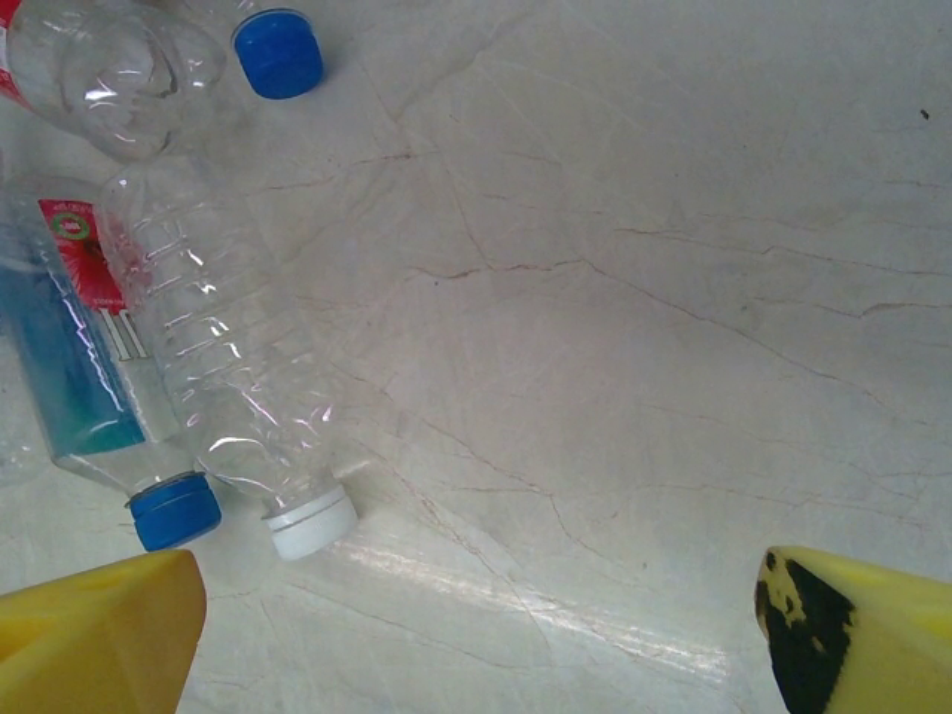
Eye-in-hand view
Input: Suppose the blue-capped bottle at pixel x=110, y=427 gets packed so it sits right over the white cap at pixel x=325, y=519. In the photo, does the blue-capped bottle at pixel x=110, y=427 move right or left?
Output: Right
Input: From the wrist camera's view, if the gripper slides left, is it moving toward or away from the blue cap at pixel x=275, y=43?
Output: Toward
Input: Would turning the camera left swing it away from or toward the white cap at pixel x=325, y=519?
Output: Toward
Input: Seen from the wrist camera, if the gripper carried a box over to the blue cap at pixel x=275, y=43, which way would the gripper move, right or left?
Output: Left
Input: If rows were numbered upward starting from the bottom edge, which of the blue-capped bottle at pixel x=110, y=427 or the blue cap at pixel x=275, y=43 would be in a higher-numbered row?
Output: The blue cap
